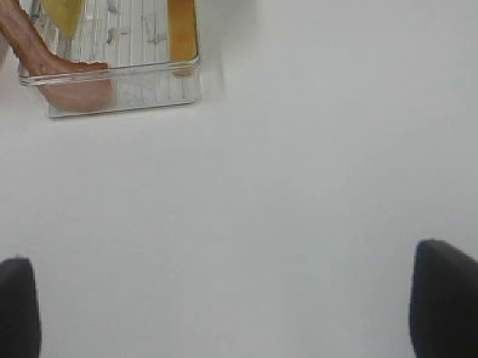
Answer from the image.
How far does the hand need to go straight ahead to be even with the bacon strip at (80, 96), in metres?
0.341
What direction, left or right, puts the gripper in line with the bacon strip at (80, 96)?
left
